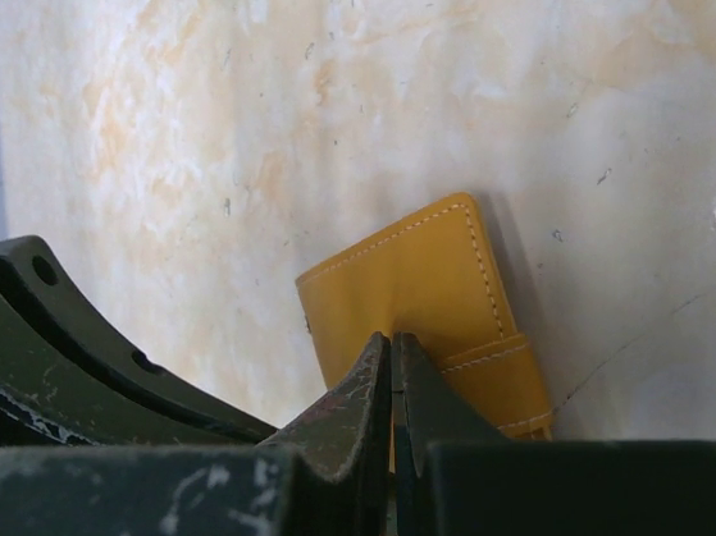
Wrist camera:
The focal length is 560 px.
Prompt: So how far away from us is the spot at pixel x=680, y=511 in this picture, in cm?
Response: Close to 3 centimeters.

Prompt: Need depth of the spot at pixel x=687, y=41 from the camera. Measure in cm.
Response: Roughly 10 centimeters.

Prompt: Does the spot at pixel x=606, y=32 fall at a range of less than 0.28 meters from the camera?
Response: Yes.

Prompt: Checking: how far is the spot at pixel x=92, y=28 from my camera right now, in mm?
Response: Its depth is about 377 millimeters.

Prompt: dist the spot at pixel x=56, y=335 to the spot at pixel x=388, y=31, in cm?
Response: It comes to 12 centimeters.

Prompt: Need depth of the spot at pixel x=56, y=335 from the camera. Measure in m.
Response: It's 0.13 meters away.

